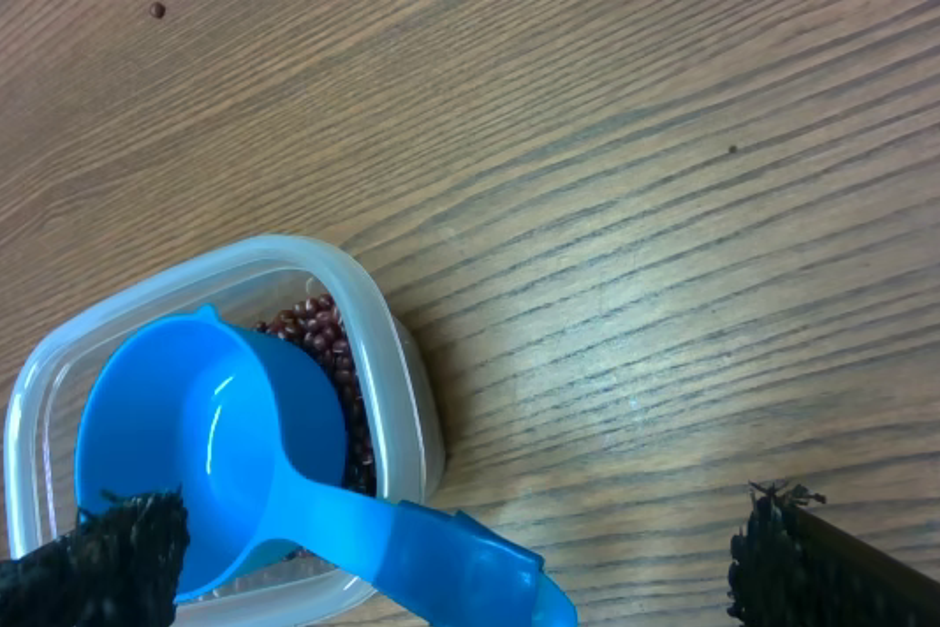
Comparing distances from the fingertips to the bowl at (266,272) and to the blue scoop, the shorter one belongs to the bowl.
